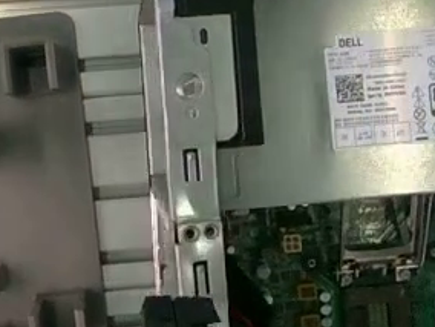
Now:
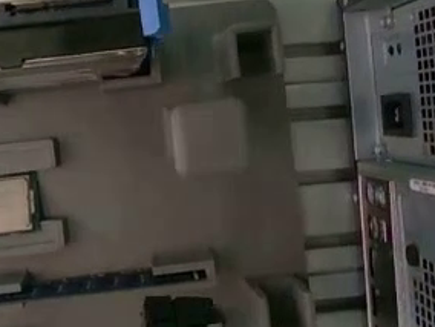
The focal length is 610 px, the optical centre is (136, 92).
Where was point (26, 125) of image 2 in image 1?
out of view
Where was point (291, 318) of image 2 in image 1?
out of view
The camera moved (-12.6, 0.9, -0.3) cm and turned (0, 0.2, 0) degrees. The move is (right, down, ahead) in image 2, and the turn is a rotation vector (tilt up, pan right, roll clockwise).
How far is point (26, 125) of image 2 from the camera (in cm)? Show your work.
Same point in image 1: out of view, so can't triangulate
Depth by eye ≈ 36.5 cm
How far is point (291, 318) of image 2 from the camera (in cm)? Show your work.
Same point in image 1: out of view, so can't triangulate
Depth by eye ≈ 33.9 cm
